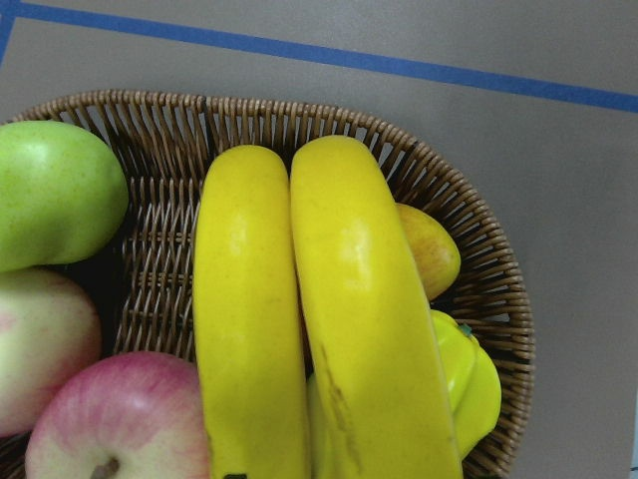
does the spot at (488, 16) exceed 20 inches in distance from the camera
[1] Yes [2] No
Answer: [2] No
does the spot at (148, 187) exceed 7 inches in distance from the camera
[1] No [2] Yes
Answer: [2] Yes
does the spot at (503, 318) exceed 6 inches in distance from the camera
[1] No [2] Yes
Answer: [2] Yes
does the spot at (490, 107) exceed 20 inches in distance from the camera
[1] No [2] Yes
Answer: [1] No
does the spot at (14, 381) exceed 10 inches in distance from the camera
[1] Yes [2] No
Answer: [2] No
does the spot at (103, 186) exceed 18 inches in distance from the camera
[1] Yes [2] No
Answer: [2] No
